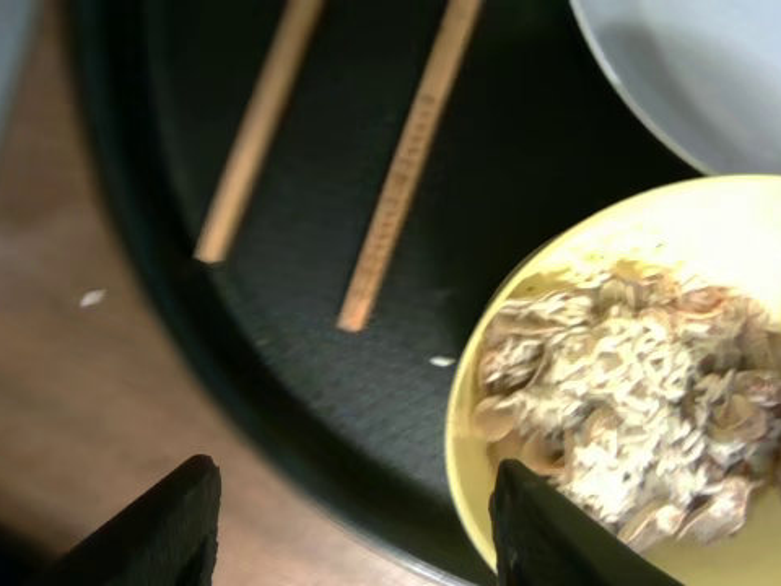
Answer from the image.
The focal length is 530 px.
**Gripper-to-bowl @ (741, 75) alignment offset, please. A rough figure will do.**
right by 11 centimeters / up by 7 centimeters

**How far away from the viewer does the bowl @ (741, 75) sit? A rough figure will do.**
~15 centimeters

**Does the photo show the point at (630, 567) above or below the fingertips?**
below

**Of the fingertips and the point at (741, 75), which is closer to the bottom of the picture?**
the fingertips

